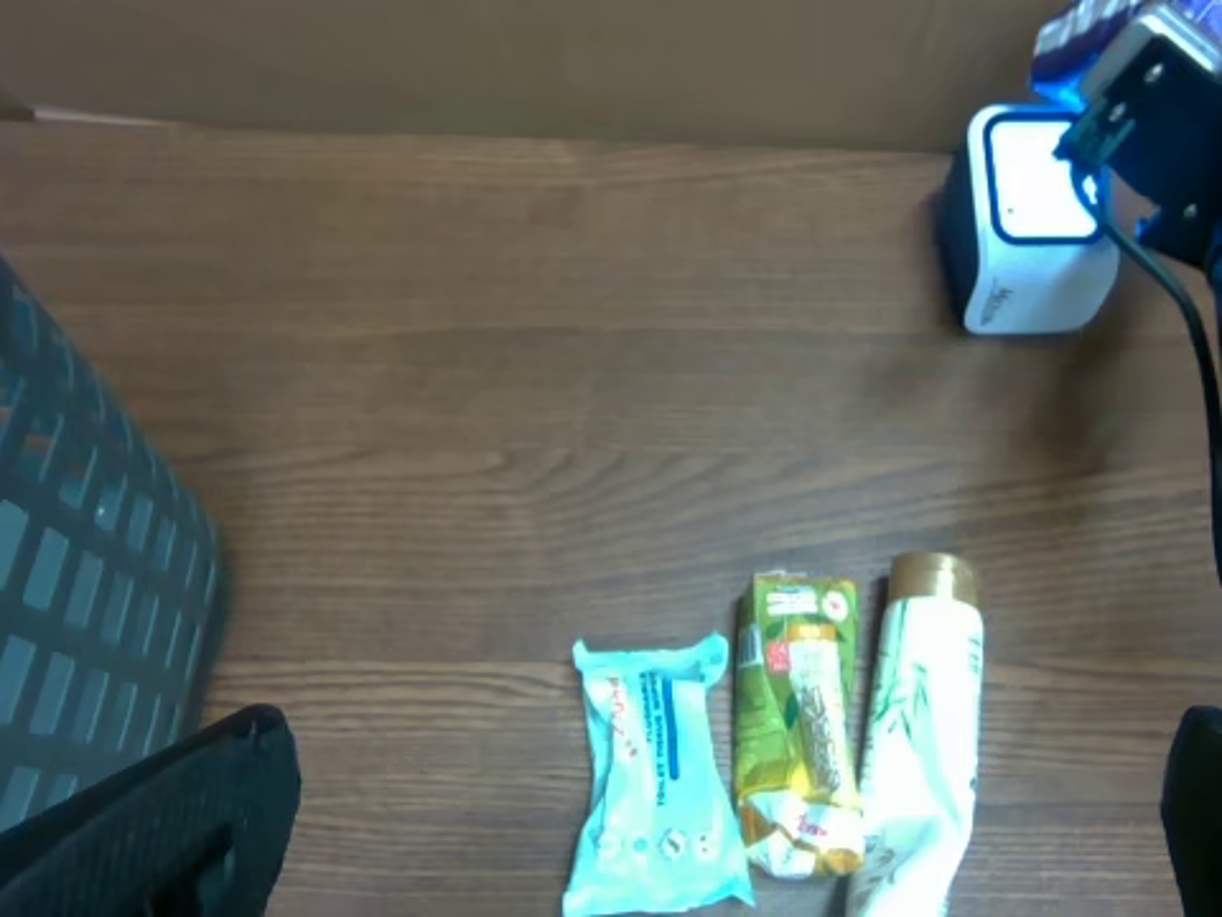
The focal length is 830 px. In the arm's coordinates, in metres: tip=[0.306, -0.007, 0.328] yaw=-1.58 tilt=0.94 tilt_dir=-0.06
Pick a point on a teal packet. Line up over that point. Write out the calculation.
Teal packet: at (658, 864)
Going straight down, the gripper lands at: (658, 854)
Error right in the picture ≈ 0.000 m
Error up in the picture ≈ -0.004 m
Picture right, in the arm's axes = (cos(yaw), sin(yaw)) = (cos(-1.58), sin(-1.58)) = (-0.009, -1.000)
Picture up, in the arm's axes = (-sin(yaw), cos(yaw)) = (1.000, -0.009)
Move = error right × picture right + error up × picture up = 0.000 × (-0.009, -1.000) + (-0.004) × (1.000, -0.009) = (-0.004, 0.000) m
Goal = tip + move = (0.306, -0.007) + (-0.004, 0.000) = (0.302, -0.007) m
Length of the move = √((-0.004)² + 0.000²) = 0.004 m
Lined up before the move (within 0.02 m)? 0.004 < 0.02, so yes
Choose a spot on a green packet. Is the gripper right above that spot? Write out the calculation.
Green packet: at (800, 615)
Going straight down, the gripper lands at: (658, 854)
Error right in the picture ≈ 0.063 m
Error up in the picture ≈ 0.105 m
Picture right, in the arm's axes = (cos(yaw), sin(yaw)) = (cos(-1.58), sin(-1.58)) = (-0.009, -1.000)
Picture up, in the arm's axes = (-sin(yaw), cos(yaw)) = (1.000, -0.009)
Move = error right × picture right + error up × picture up = 0.063 × (-0.009, -1.000) + 0.105 × (1.000, -0.009) = (0.104, -0.064) m
Goal = tip + move = (0.306, -0.007) + (0.104, -0.064) = (0.410, -0.071) m
Length of the move = √(0.104² + (-0.064)²) = 0.122 m
Lined up (within 0.02 m)? 0.122 ≥ 0.02, so no
